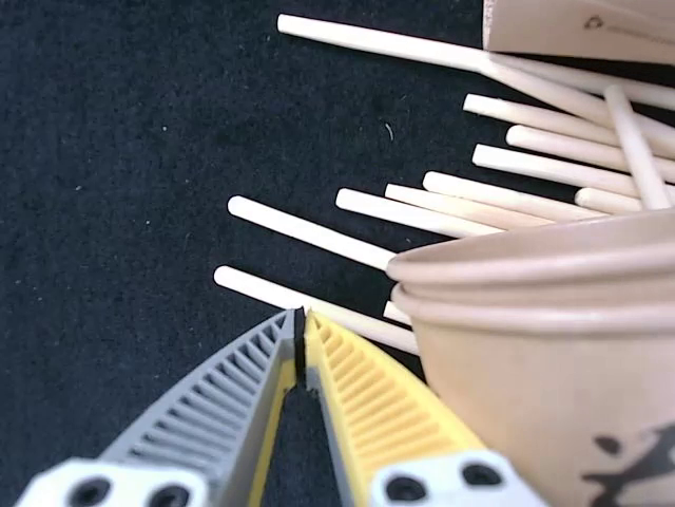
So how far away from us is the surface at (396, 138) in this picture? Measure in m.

about 0.138 m

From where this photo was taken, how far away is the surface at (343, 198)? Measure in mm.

about 137 mm

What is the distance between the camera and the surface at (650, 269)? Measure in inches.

about 2.6 in

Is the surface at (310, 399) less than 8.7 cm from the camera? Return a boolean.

false

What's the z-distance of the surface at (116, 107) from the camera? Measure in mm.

about 147 mm

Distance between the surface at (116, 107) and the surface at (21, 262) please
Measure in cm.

about 5.5 cm

